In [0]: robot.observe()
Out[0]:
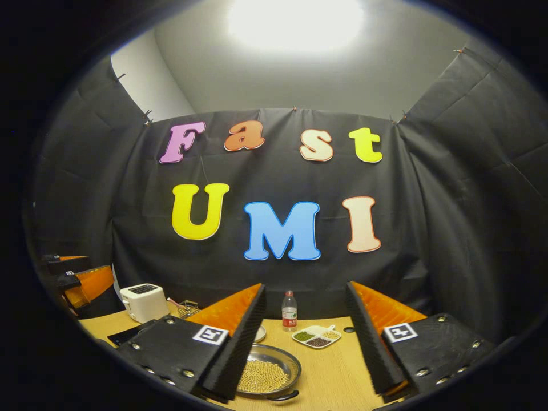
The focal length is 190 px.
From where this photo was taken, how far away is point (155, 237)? Looks like 828 mm.
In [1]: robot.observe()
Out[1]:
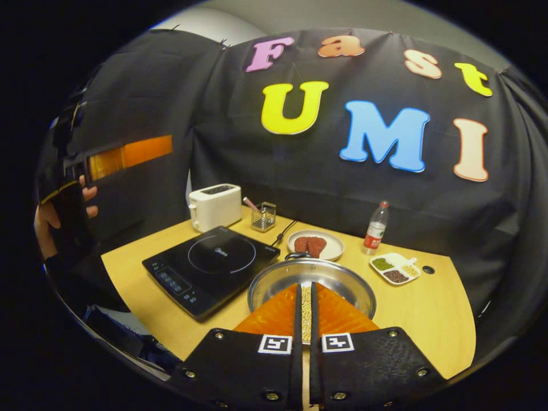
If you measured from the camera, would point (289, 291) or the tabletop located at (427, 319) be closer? Point (289, 291) is nearer.
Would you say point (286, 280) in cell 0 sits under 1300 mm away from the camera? Yes.
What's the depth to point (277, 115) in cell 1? It's about 767 mm away.
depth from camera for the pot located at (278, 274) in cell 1 Depth: 416 mm.
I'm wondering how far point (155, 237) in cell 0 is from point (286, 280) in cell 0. It's about 729 mm.
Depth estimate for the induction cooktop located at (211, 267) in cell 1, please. Maybe 421 mm.
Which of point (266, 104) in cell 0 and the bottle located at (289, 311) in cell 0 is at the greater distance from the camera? Point (266, 104) in cell 0 is farther.
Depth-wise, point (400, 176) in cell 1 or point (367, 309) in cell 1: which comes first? Point (367, 309) in cell 1, it seems.
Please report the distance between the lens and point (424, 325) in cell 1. Maybe 227 mm.
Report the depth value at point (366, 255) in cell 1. Estimated at 581 mm.
